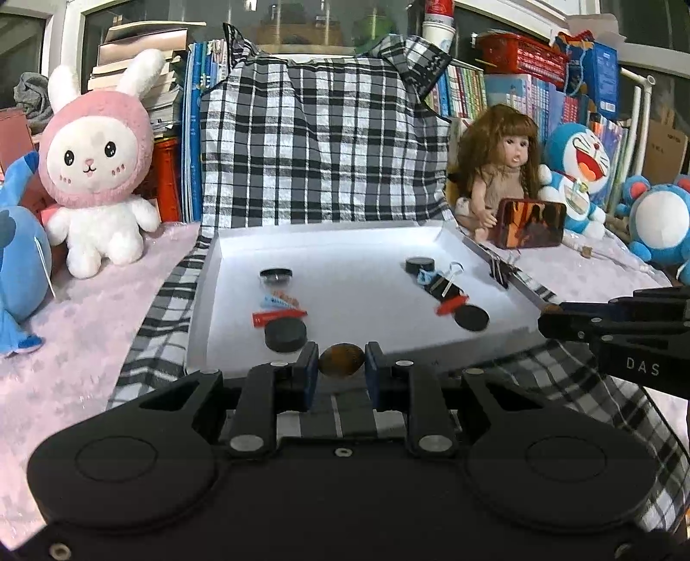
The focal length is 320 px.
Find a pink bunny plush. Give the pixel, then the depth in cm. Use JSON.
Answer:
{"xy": [97, 172], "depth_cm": 28.5}

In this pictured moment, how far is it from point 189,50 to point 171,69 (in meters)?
0.045

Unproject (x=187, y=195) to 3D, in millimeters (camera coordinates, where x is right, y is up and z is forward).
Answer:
(-251, 122, 466)

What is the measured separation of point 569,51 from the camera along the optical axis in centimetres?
52.8

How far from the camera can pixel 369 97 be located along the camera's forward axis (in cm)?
45.5

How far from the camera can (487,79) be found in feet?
1.958

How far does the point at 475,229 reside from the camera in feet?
1.597

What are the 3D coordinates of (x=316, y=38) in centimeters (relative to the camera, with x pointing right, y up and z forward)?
(-6.6, 57.6, 64.3)

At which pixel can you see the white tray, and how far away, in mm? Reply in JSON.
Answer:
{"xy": [202, 302], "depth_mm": 250}

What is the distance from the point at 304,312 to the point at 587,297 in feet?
1.194

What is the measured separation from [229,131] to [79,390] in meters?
0.372

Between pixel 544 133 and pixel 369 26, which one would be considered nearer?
pixel 544 133

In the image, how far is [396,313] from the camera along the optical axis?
29.1 centimetres

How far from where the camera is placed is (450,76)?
0.541 m

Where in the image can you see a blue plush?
(17,267)

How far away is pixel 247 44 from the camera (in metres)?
0.435

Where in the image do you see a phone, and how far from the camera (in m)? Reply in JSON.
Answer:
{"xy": [531, 222], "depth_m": 0.455}

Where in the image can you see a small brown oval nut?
(342, 361)

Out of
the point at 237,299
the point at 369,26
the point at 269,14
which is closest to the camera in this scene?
the point at 237,299

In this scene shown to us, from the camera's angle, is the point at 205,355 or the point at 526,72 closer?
the point at 205,355

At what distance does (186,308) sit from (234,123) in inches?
10.92

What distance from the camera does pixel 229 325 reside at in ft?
0.862

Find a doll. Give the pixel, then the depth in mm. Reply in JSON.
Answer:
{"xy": [505, 172], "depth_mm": 489}
